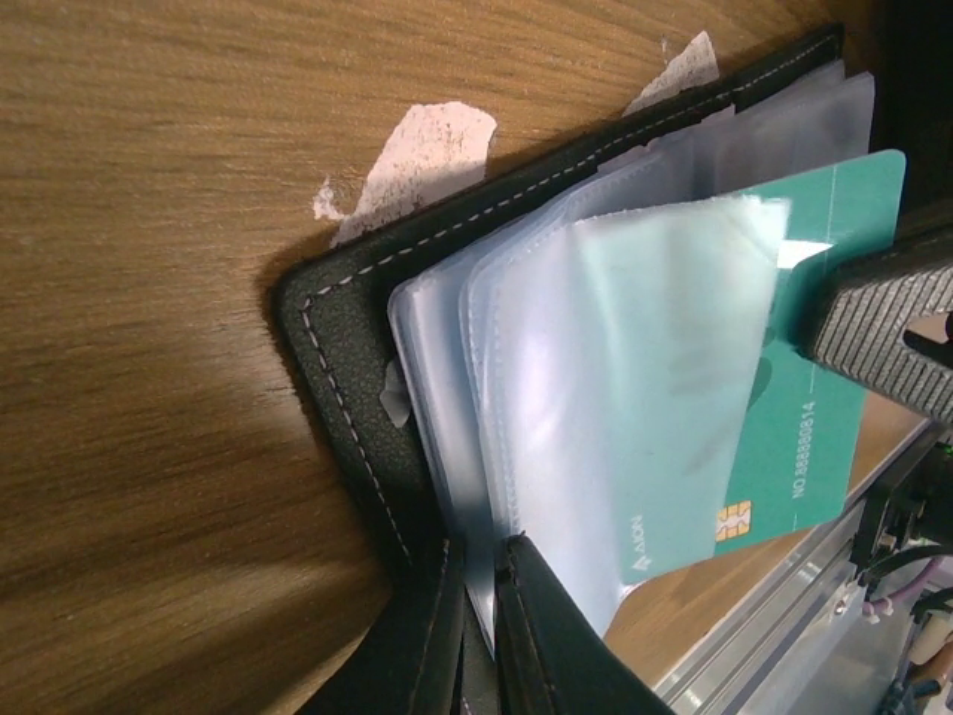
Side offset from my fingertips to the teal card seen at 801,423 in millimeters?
Right by 64 millimetres
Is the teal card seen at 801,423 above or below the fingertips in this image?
Above
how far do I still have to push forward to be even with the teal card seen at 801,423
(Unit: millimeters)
27 millimetres
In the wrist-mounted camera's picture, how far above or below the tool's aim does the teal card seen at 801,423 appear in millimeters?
Up by 12 millimetres
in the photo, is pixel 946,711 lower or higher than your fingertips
Lower
